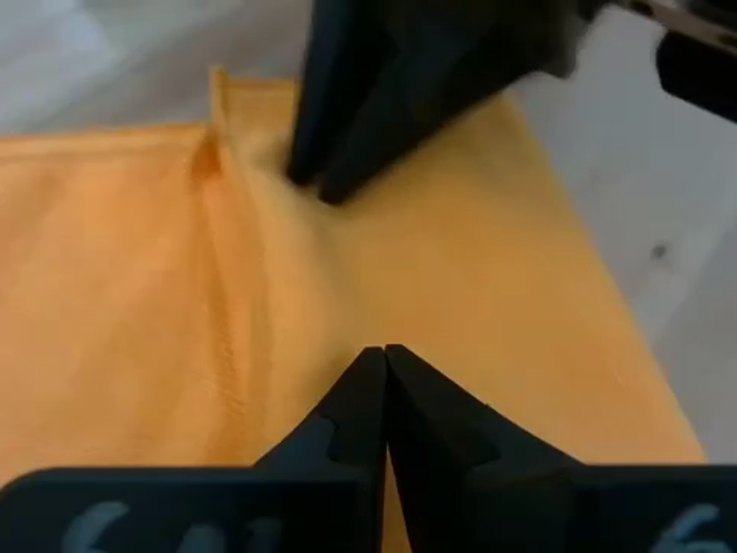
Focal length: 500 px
viewer distance to the spot at <687, 260>: 0.17m
the spot at <407, 387> camera range: 0.08m
Distance (the spot at <459, 131>, the spot at <74, 357>): 0.15m
nearer of the spot at <135, 320> and the spot at <459, 131>: The spot at <135, 320>
depth to the spot at <74, 357>: 0.13m
distance from camera to the spot at <458, 74>: 0.13m
